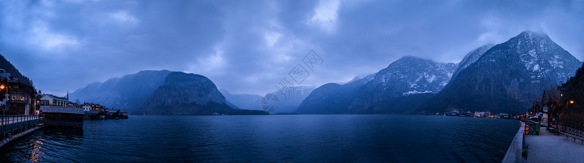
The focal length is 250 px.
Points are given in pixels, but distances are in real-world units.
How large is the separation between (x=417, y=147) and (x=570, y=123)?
35764 mm

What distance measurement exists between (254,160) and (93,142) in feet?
114

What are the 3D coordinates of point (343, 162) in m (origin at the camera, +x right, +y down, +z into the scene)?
(6.39, 9.93, 31.12)

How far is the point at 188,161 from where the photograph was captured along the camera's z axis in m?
30.9

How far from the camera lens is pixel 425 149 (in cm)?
4044

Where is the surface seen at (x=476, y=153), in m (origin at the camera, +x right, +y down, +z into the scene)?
(26.68, 10.41, 36.56)

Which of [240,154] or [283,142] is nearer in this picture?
[240,154]

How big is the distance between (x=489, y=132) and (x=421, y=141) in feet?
125

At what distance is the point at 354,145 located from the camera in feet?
148

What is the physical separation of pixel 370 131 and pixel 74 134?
74.6 m

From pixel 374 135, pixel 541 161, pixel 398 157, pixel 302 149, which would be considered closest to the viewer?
pixel 541 161

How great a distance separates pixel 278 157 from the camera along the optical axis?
33.4m

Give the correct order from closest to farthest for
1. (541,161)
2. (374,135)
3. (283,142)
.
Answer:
(541,161), (283,142), (374,135)

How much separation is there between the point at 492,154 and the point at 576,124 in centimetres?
2772

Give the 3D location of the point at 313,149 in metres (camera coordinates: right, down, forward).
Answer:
(3.48, 10.96, 40.97)

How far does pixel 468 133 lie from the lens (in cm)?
6925

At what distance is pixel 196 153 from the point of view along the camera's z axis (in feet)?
118

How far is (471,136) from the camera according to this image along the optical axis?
202ft

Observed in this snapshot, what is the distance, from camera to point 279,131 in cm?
7619

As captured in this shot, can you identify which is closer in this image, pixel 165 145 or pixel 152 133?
pixel 165 145

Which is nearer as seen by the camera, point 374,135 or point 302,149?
point 302,149

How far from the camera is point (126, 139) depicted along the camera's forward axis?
5019cm

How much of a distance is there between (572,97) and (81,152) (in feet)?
412
